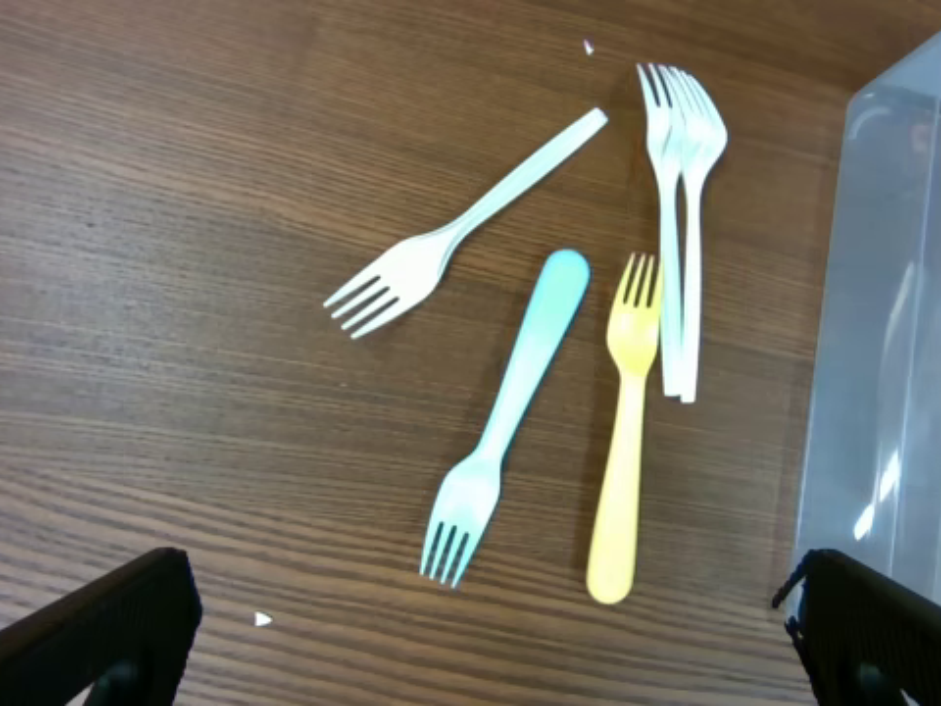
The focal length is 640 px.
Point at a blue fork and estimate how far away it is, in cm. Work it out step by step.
Location: (510, 401)
Edges: (434, 579), (568, 252)
Span in pixels = sqrt((568 - 434)**2 + (579 - 252)**2) = 353 px
True span ~ 15.8 cm
Depth = focal length * true span / span in pixels = 640 * 15.8 / 353 = 28.6 cm
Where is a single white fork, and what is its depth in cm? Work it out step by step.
Location: (463, 226)
Edges: (341, 323), (603, 126)
Span in pixels = sqrt((603 - 341)**2 + (323 - 126)**2) = 328 px
True span ~ 15.8 cm
Depth = focal length * true span / span in pixels = 640 * 15.8 / 328 = 30.8 cm
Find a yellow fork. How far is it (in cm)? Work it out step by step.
Location: (622, 442)
Edges: (610, 603), (639, 254)
Span in pixels = sqrt((639 - 610)**2 + (603 - 254)**2) = 350 px
True span ~ 16.4 cm
Depth = focal length * true span / span in pixels = 640 * 16.4 / 350 = 30.0 cm
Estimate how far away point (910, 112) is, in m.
0.291
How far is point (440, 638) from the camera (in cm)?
27.5
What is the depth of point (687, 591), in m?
0.299
